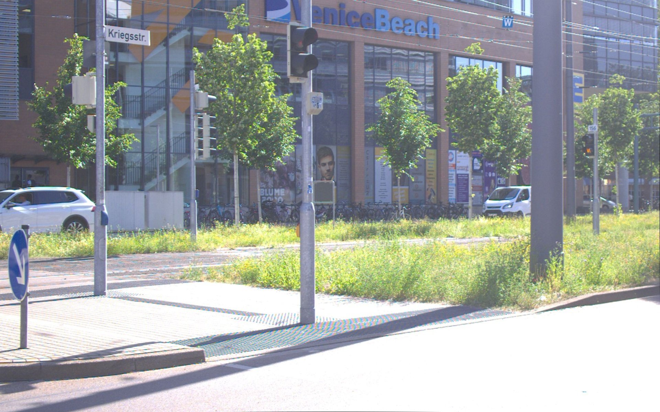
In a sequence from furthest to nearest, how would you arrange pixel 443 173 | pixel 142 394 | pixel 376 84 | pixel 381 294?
pixel 443 173 > pixel 376 84 > pixel 381 294 > pixel 142 394

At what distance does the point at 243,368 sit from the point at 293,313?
142 inches

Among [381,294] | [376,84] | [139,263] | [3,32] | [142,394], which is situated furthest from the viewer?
[376,84]

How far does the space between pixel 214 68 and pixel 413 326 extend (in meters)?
23.5

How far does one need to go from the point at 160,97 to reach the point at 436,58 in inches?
847

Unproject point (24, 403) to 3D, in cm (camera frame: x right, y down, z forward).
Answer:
(-210, 139, 817)

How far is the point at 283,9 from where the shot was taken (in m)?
65.2

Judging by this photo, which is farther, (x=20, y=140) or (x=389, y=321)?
(x=20, y=140)

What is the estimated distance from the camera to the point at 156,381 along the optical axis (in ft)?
29.9

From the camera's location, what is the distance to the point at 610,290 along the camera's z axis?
15354 mm

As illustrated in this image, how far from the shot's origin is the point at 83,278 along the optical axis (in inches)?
757

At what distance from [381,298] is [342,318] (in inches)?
93.7

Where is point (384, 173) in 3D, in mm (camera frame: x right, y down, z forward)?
(3386, -1710, 70841)

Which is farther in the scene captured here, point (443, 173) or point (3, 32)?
point (443, 173)

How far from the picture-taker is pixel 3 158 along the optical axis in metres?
53.2

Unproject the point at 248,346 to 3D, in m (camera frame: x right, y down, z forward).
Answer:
(-0.74, 1.33, 10.92)

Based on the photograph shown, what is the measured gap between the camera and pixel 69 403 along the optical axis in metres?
8.31

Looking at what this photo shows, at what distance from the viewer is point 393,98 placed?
58833 millimetres

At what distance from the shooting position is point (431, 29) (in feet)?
239

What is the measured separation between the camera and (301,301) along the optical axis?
48.7 ft

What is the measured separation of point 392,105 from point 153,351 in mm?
49438

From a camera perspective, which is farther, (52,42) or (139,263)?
(52,42)

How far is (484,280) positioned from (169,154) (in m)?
45.2
